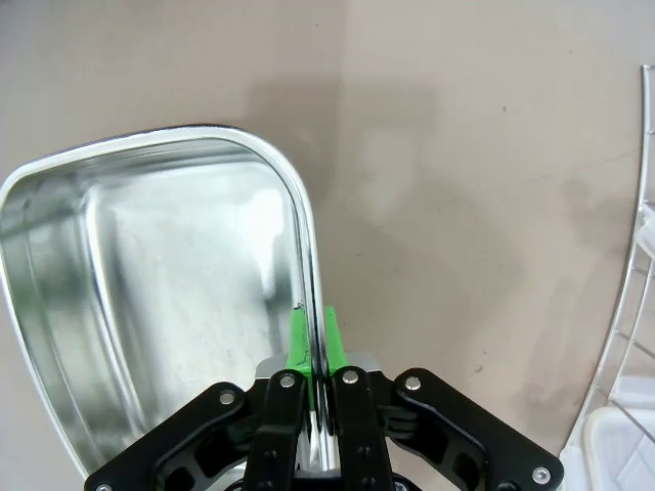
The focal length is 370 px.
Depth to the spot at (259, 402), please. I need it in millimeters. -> 98 millimeters
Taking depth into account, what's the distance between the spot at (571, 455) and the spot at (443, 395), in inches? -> 4.0 inches
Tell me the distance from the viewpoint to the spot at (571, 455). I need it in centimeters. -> 12.7 centimeters
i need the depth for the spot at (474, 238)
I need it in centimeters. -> 15.6 centimeters
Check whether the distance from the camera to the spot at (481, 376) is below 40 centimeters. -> Yep
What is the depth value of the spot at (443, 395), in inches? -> 3.7 inches
